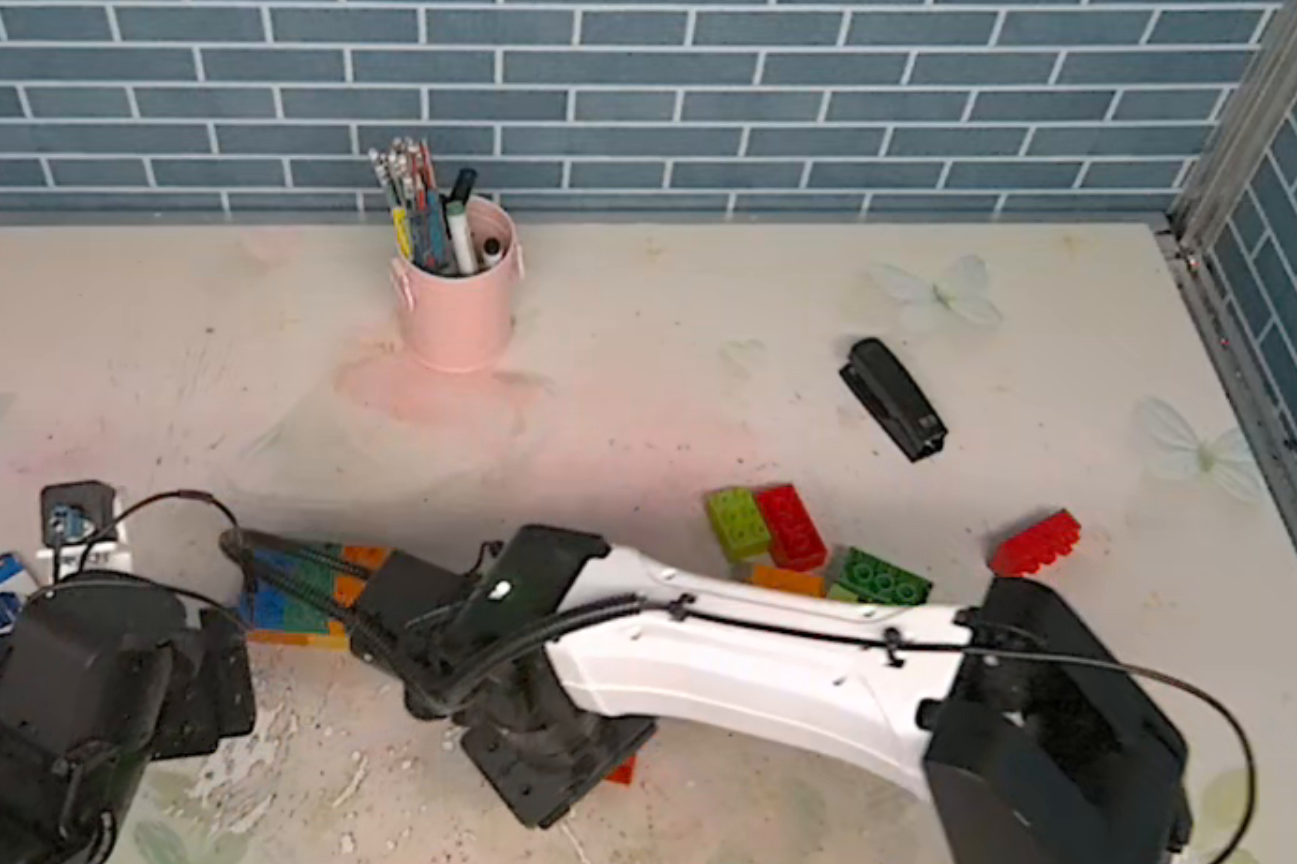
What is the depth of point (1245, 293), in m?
1.219
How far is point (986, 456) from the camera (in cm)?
108.7
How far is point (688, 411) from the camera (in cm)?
111.1
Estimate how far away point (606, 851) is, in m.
0.882
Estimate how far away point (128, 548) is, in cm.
68.9
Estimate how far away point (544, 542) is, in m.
0.663
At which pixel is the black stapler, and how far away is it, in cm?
(915, 430), 106.7 cm
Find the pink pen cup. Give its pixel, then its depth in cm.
(458, 321), 108.9 cm
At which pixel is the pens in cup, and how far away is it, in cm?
(447, 246), 106.9 cm
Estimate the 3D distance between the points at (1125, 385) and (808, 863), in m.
0.504
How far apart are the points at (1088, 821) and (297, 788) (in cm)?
53.9
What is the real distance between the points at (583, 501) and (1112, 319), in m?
0.507
